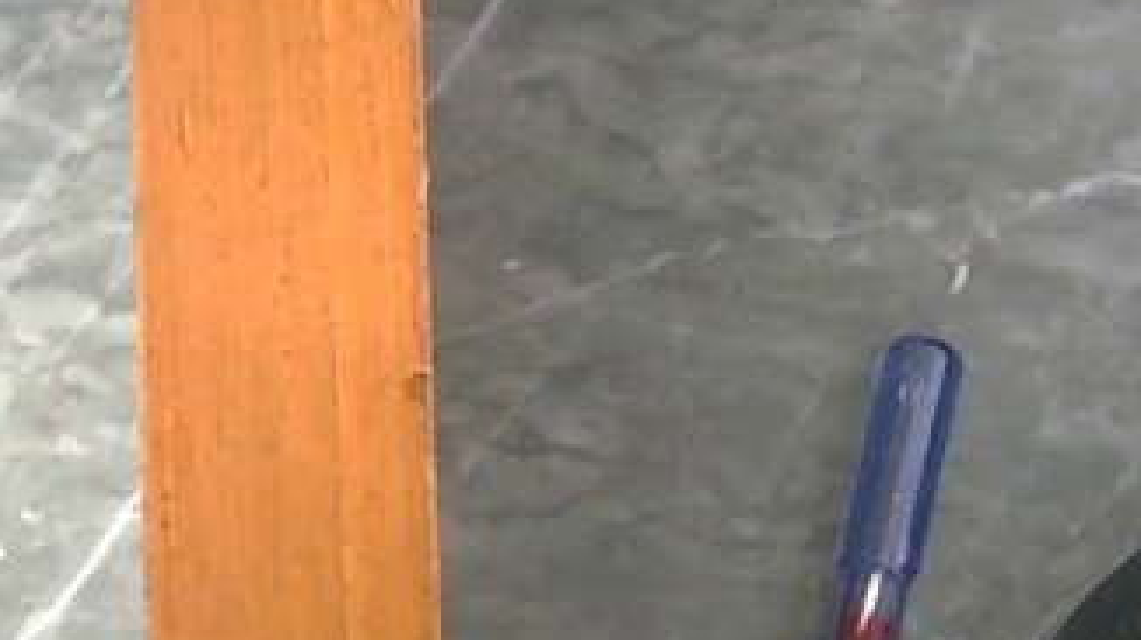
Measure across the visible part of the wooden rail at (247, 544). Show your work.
Real span ≈ 1.8 cm
Endpoints: (148, 548), (432, 539)
Apparent span = √((432 - 148)² + (548 - 539)²) = 284 px
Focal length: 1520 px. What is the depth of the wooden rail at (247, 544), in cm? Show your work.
Depth = focal length · real span / apparent span = 1520 · 1.8 / 284 = 9.6 cm
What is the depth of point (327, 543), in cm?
9.8
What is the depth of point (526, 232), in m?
0.438
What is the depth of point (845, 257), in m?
0.438
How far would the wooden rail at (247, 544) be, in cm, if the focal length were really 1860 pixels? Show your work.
Depth = focal length · real span / apparent span = 1860 · 1.8 / 284 = 11.8 cm
